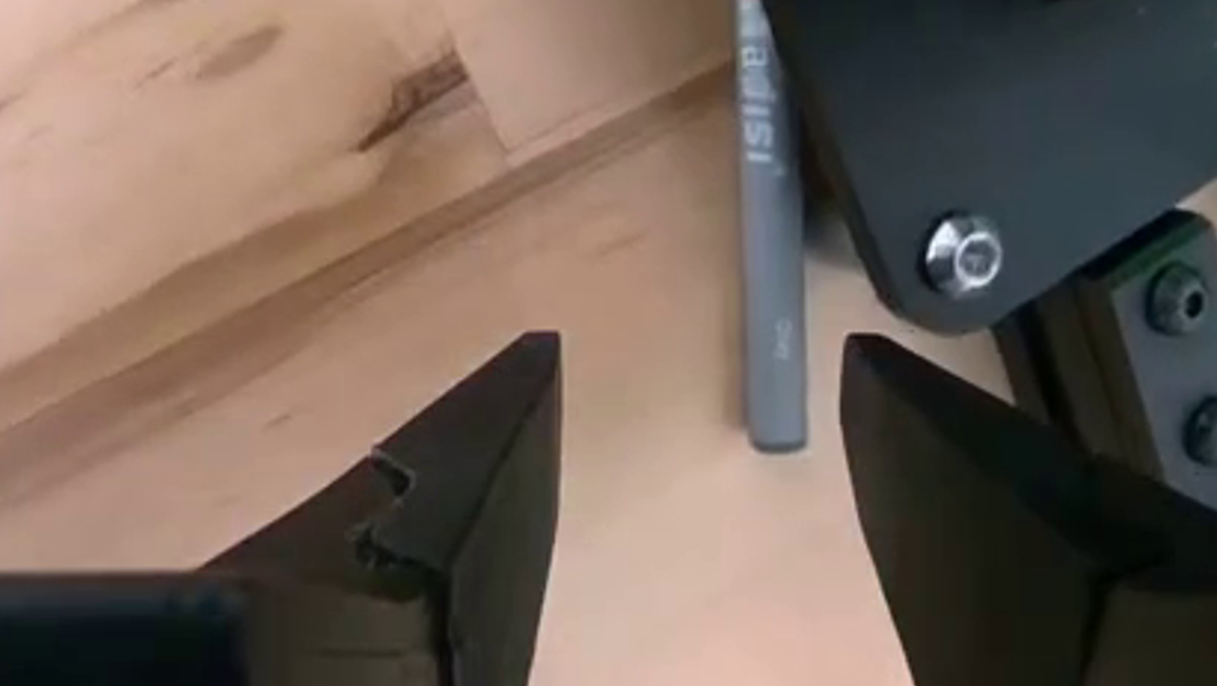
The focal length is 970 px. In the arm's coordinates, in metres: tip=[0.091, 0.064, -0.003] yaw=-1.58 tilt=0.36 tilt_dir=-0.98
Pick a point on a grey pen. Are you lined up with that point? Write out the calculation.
Grey pen: at (764, 259)
Spot straight below the gripper: (674, 337)
Gap right in the picture ≈ 0.011 m
Gap up in the picture ≈ 0.010 m
Picture right, in the arm's axes = (cos(yaw), sin(yaw)) = (cos(-1.58), sin(-1.58)) = (-0.009, -1.000)
Picture up, in the arm's axes = (-sin(yaw), cos(yaw)) = (1.000, -0.009)
Move = gap right × picture right + gap up × picture up = 0.011 × (-0.009, -1.000) + 0.010 × (1.000, -0.009) = (0.010, -0.011) m
Goal = tip + move = (0.091, 0.064) + (0.010, -0.011) = (0.101, 0.053) m
Length of the move = √(0.010² + (-0.011)²) = 0.015 m
Lined up (within 0.02 m)? 0.015 < 0.02, so yes
